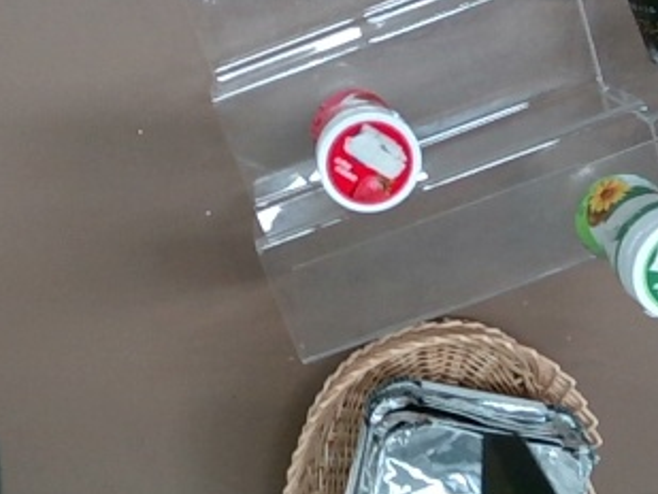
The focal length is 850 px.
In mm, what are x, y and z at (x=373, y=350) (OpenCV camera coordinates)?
(32, 74, 625)

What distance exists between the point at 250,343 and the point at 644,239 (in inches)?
13.60

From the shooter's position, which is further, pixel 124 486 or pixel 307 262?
pixel 124 486

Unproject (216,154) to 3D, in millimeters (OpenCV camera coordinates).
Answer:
(-80, -66, 595)

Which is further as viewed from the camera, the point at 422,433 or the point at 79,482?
the point at 79,482

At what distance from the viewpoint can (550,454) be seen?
0.590 metres

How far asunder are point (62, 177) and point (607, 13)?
0.396 meters

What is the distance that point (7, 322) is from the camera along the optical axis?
2.069 feet

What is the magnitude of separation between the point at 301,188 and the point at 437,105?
111 mm

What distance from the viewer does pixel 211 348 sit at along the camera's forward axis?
643 mm

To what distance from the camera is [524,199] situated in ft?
1.649

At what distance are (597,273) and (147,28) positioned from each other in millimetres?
369

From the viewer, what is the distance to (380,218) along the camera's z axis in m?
0.589

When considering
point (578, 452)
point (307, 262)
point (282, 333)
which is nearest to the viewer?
point (307, 262)

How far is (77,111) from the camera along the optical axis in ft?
1.896

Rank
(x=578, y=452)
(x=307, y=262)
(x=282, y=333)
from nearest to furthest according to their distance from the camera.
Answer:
(x=307, y=262)
(x=578, y=452)
(x=282, y=333)

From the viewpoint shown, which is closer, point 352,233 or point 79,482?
point 352,233

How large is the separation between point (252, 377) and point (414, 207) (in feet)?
0.602

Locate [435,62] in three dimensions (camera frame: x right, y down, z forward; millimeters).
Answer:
(73, -127, 575)

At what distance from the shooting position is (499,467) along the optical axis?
135mm

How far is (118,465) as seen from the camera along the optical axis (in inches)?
26.51

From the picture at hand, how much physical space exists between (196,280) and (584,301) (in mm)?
288

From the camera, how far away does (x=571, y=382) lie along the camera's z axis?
62.1cm
